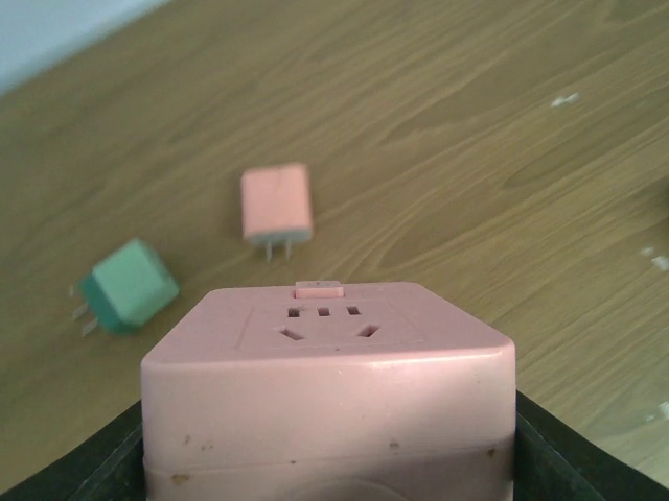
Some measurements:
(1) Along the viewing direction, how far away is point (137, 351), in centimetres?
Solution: About 25.9 cm from the camera.
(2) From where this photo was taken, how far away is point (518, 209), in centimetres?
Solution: About 26.1 cm from the camera.
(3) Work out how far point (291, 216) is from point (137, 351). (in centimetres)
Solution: Straight line: 13.1 cm.
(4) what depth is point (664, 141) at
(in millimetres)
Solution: Roughly 264 mm.
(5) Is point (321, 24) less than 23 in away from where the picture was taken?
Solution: Yep
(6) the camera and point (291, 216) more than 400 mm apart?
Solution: Nope
